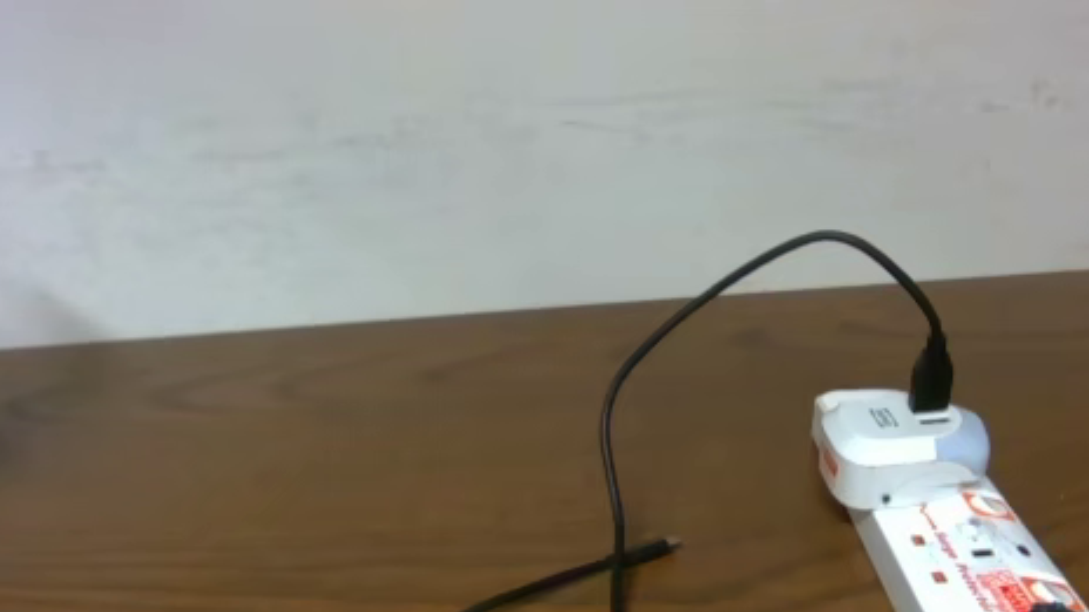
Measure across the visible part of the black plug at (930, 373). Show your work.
Physical size ≈ 3.3 cm
Edge pixels: (930, 336), (930, 411)
Size in pixels = 411 - 336 = 75 px
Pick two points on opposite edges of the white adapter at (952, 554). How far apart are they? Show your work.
Physical size ≈ 6.4 cm
Edge pixels: (885, 588), (1019, 521)
Size in pixels = sqrt((1019 - 885)^2 + (588 - 521)^2) = 150 px
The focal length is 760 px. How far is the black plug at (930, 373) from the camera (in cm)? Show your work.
Depth = focal length * physical size / size in pixels = 760 * 3.3 / 75 = 33.4 cm
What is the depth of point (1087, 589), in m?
0.31
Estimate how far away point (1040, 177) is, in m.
0.56
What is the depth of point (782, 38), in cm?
51.9
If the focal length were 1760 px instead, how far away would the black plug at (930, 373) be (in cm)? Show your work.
Depth = focal length * physical size / size in pixels = 1760 * 3.3 / 75 = 77.4 cm
